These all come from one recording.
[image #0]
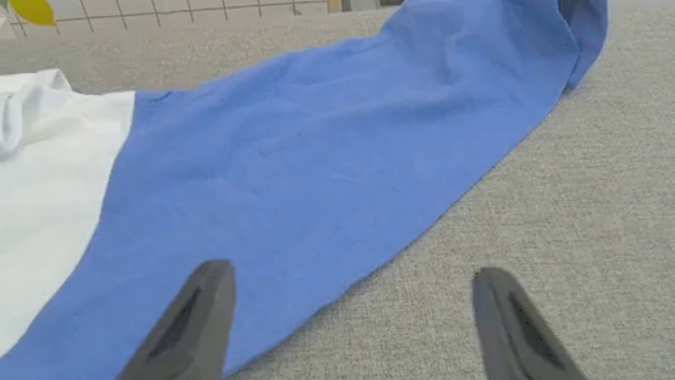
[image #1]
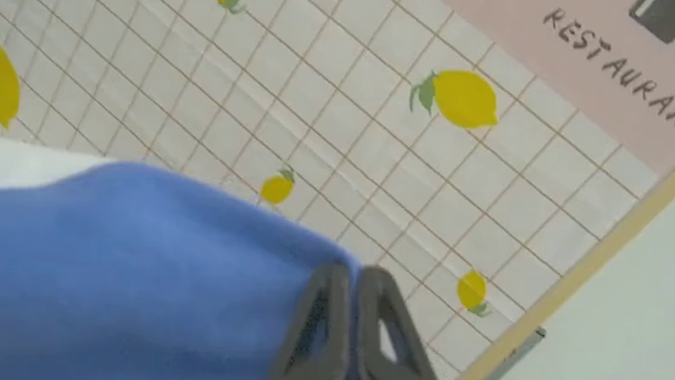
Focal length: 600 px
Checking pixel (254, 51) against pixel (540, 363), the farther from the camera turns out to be pixel (540, 363).
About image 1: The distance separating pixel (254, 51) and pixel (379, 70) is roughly 5.4 inches.
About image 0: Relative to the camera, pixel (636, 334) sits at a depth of 7.6 inches.
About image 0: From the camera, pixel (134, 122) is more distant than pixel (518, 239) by 1.4 inches.
